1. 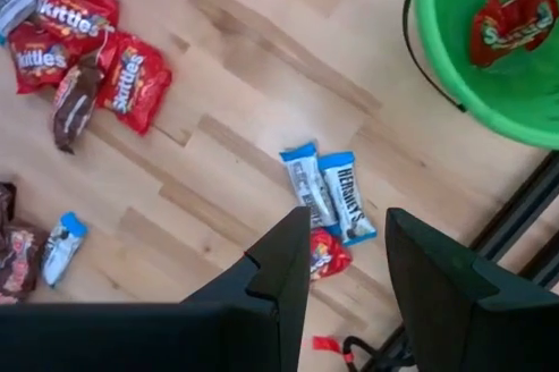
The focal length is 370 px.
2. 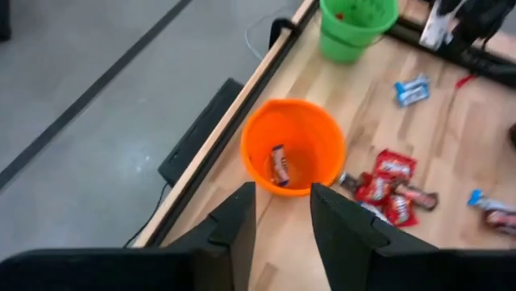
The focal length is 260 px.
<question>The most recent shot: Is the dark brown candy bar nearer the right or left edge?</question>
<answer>Right</answer>
